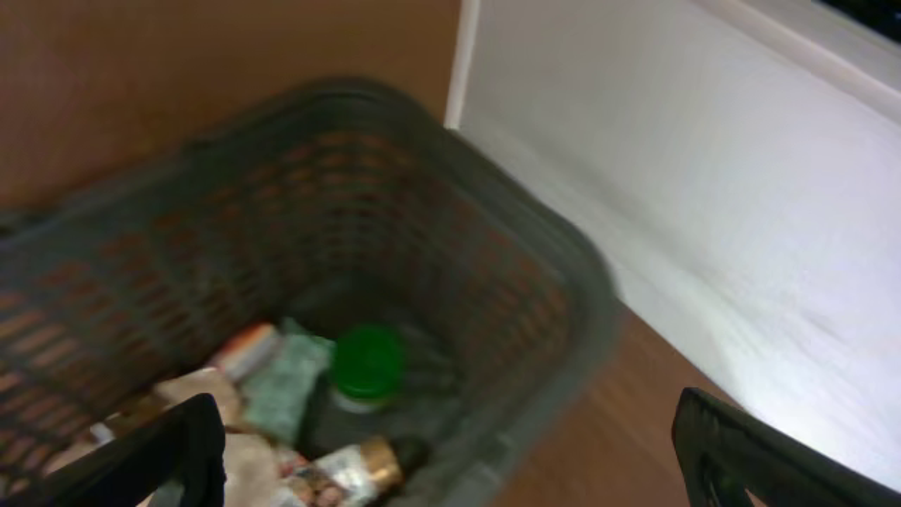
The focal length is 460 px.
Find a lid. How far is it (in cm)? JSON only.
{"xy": [368, 359], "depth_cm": 45.1}
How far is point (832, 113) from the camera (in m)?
0.384
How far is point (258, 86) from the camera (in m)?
0.469
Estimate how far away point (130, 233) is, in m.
0.322
